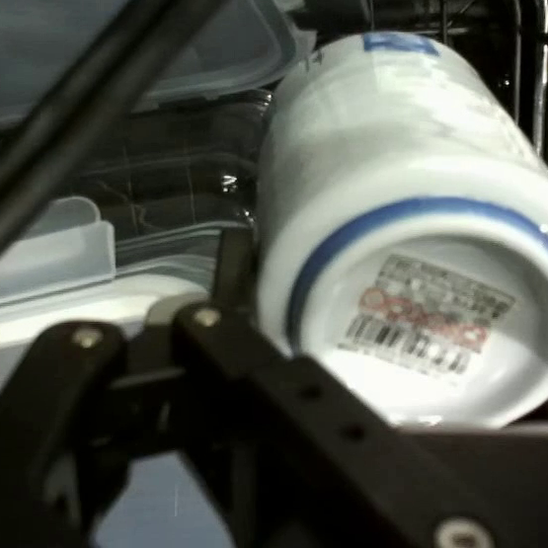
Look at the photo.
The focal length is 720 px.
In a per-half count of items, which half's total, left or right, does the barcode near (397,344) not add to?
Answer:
left
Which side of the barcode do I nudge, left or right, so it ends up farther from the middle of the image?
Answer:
left
